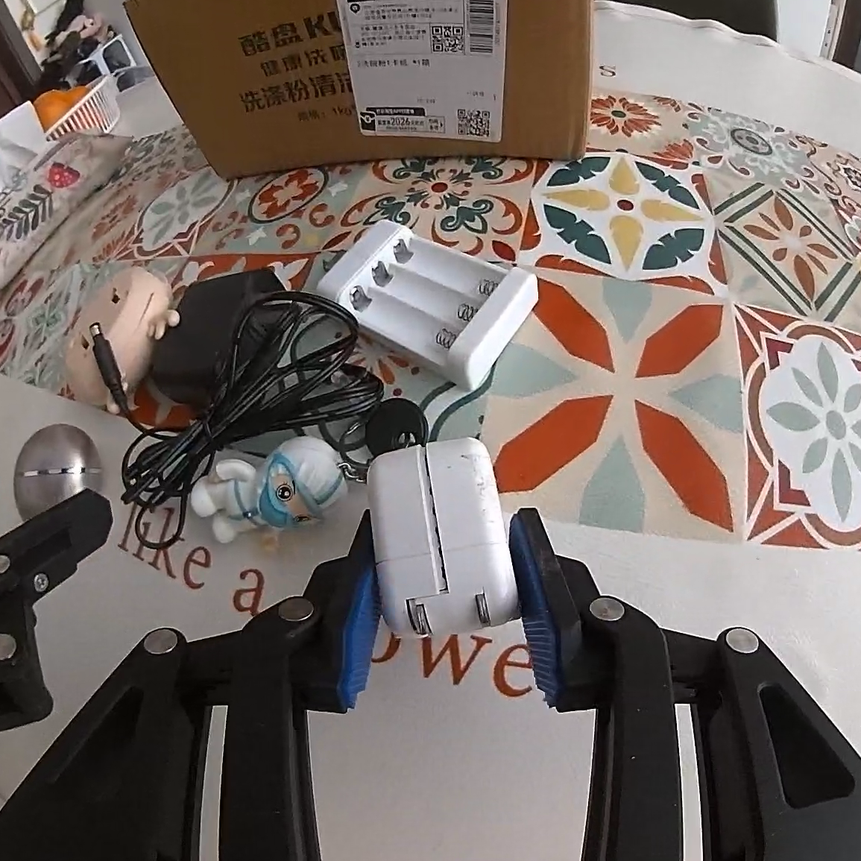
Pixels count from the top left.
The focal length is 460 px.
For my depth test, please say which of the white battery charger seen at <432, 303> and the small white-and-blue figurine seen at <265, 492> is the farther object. The white battery charger
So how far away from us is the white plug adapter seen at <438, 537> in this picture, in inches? 3.7 in
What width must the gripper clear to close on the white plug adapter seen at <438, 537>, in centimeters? 2.9 cm
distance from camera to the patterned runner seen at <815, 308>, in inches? 6.1 in
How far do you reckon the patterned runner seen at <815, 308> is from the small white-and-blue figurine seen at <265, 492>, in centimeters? 23.0 cm
